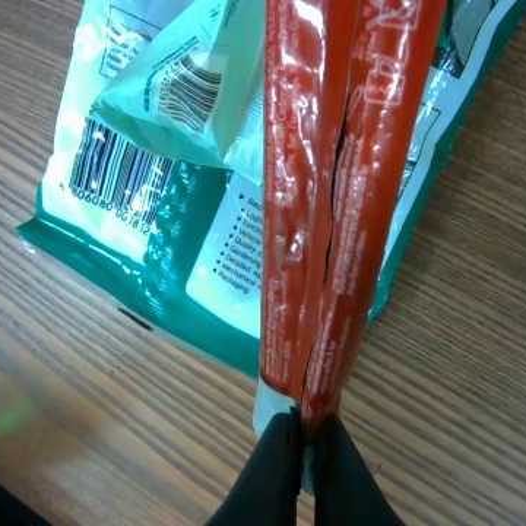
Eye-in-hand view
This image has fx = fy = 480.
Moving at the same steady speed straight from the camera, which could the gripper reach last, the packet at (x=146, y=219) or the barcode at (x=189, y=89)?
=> the packet
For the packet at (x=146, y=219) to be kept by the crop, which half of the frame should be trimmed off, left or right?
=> right
